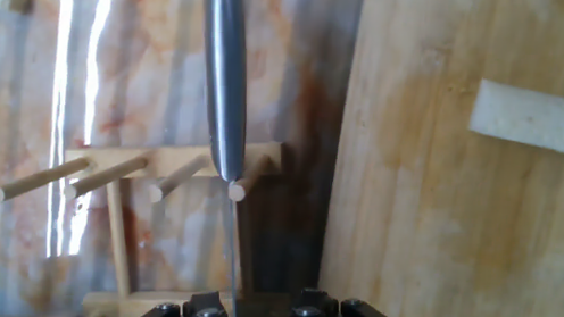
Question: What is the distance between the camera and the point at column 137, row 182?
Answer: 0.377m

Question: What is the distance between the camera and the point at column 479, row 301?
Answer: 0.345m

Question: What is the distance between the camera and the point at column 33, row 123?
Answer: 0.380m

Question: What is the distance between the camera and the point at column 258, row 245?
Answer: 0.374m

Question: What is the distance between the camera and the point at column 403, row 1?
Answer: 0.318m

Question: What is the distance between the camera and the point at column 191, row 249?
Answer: 0.381m

